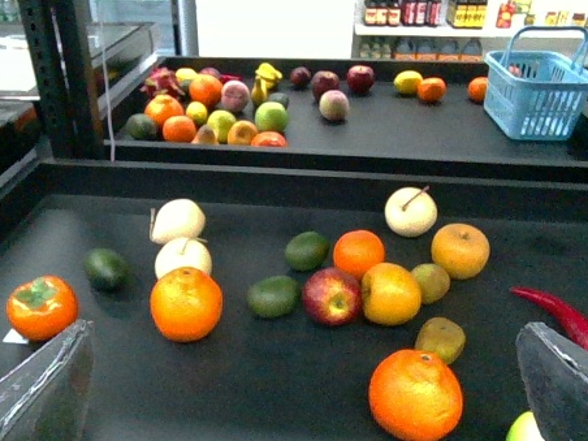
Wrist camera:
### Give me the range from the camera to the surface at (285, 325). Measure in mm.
737 millimeters

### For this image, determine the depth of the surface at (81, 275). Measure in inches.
32.7 inches

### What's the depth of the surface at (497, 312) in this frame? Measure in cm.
76.8 centimeters

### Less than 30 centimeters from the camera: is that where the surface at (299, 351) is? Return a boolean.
false

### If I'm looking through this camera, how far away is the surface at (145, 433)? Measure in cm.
57.7 centimeters

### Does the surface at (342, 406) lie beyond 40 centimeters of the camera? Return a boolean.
true

